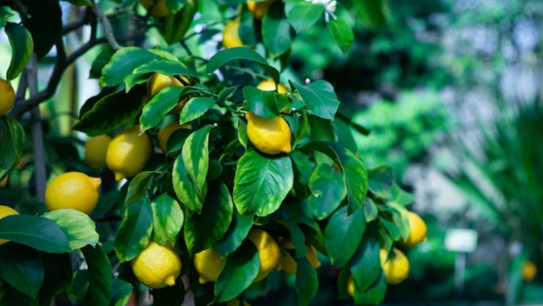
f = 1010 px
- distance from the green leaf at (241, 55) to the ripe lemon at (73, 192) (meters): 0.33
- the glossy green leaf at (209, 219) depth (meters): 1.40
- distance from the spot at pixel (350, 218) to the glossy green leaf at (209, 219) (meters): 0.27
